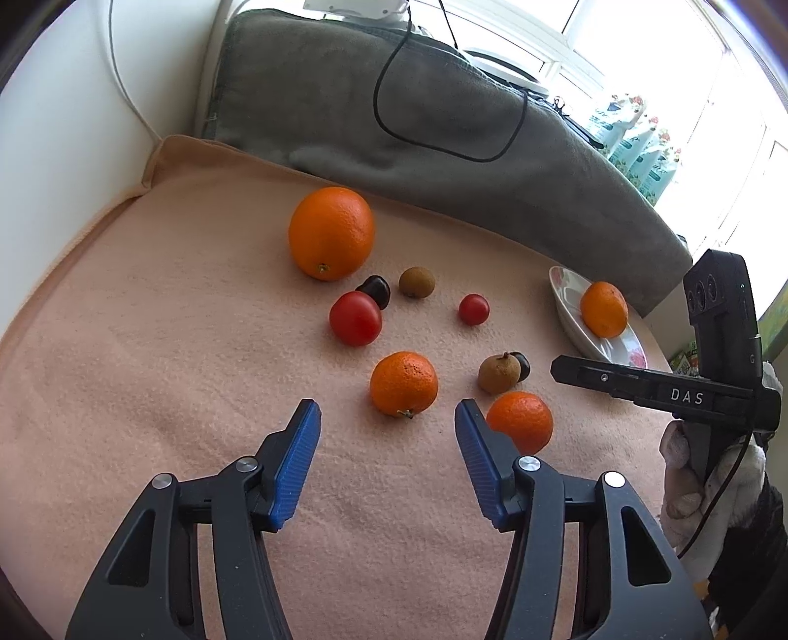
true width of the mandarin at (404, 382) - 4 centimeters
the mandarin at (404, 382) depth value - 15 centimeters
